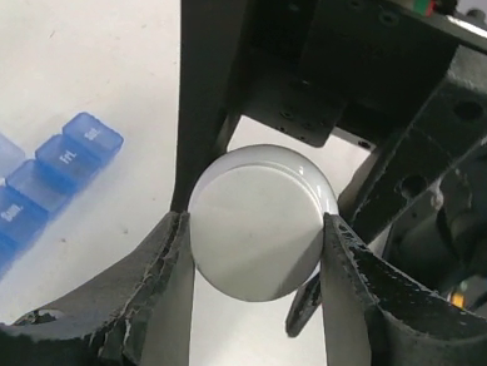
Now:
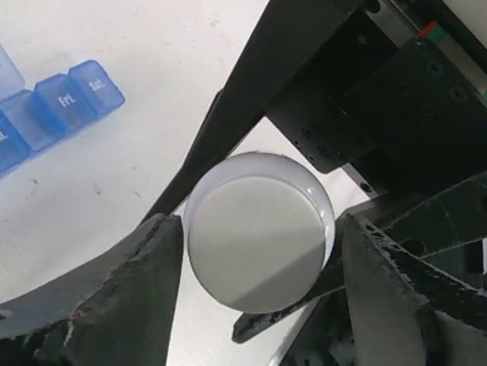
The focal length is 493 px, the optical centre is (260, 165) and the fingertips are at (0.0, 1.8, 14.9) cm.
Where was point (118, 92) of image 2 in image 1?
[114, 133]
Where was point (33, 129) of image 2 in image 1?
[47, 194]
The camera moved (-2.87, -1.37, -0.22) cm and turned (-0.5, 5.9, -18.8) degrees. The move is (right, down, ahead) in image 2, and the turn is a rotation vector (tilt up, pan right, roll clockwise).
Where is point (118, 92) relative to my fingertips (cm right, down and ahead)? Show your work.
In image 1: (114, 133)
Lens distortion: small
Without the rotation = (114, 133) rotated by (0.5, -5.9, 18.8) degrees = (77, 72)
Shift in x = 77 - 118 = -41 px
Pixels from centre = 77 - 260 = -183 px
Depth = (focal length * move right - pixels from centre * move ahead) / shift = (493 * (-2.87) - (-183) * (-0.22)) / (-41) = (-1414.91 - 40.26) / (-41) = -1455.17 / (-41) = 35.5 cm
Right of the camera = (x - centre x) * depth / focal length = (118 - 260) * 35.5 / 493 = -10.2 cm
Down from the camera = (y - centre y) * depth / focal length = (92 - 165) * 35.5 / 493 = -5.3 cm
Offset = (right, down, depth) - fingertips = (-10.2, -5.3, 35.5) - (0.0, 1.8, 14.9) = (-10.2, -7.1, 20.6) cm
Between the fingers? no
